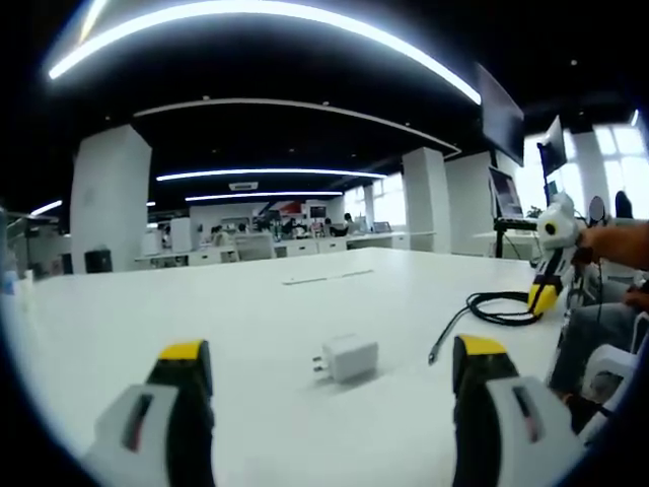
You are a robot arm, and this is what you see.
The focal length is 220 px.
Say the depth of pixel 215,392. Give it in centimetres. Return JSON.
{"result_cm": 14.4}

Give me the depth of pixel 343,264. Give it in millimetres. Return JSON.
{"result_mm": 874}

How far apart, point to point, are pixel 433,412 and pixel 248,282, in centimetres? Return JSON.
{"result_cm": 61.2}

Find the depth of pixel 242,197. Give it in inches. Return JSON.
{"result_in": 229.2}

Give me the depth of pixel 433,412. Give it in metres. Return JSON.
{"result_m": 0.111}

